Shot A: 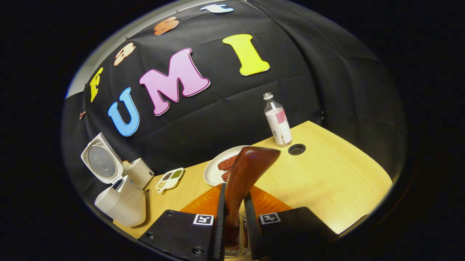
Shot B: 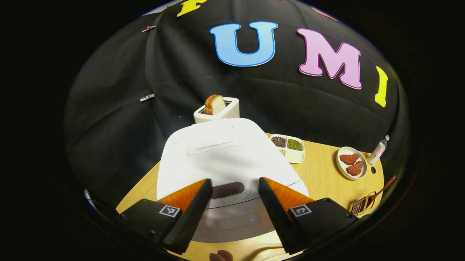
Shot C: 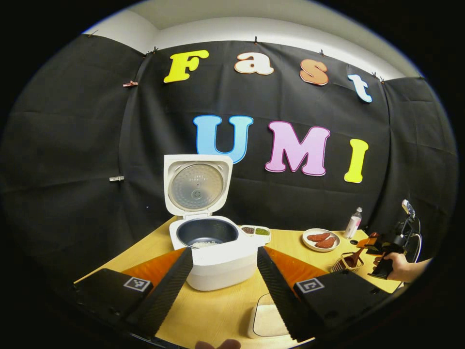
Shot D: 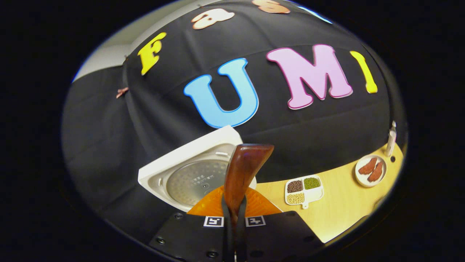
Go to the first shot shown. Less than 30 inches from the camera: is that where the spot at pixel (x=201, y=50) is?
Yes.
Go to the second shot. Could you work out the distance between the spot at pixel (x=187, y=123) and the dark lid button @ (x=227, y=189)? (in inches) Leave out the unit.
28.2
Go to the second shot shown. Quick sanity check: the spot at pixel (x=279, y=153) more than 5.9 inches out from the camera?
Yes.
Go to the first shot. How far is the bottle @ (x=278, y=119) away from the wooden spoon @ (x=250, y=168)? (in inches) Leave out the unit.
10.1
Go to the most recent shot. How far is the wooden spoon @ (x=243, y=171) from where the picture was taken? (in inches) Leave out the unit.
3.4
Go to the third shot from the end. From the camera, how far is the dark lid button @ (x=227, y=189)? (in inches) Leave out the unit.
5.7
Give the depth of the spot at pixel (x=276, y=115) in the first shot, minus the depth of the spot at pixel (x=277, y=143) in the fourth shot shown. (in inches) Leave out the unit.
-8.2
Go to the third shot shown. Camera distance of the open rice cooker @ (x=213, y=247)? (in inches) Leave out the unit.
12.7
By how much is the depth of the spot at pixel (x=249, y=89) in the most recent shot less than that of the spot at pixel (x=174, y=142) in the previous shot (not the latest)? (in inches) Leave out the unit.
15.0
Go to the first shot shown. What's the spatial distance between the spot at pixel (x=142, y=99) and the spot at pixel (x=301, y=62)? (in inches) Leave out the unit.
36.7
